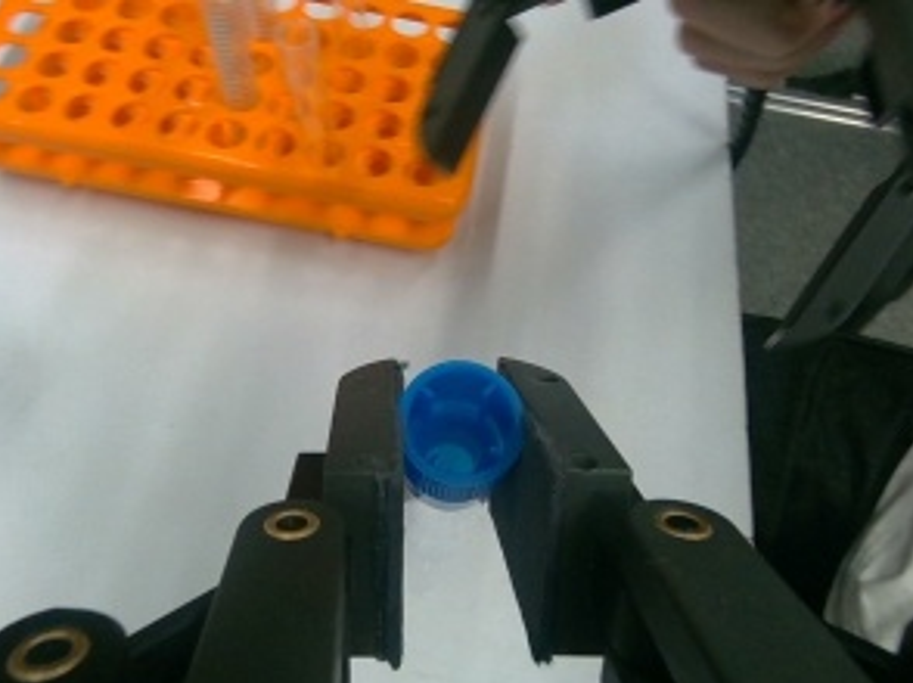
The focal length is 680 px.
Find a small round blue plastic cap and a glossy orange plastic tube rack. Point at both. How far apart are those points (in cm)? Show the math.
Small round blue plastic cap: pixel (461, 429), depth ≈ 9.9 cm
Glossy orange plastic tube rack: pixel (222, 131), depth ≈ 30.5 cm
Gap in the image plane ≈ 14.5 cm
Depth gap = 30.5 − 9.9 = 20.6 cm
Total distance = √(gap in the image plane² + depth gap²) = √(14.5² + 20.6²) = 25.2 cm
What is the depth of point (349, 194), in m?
0.296
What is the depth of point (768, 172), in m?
1.191
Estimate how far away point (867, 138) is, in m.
1.236
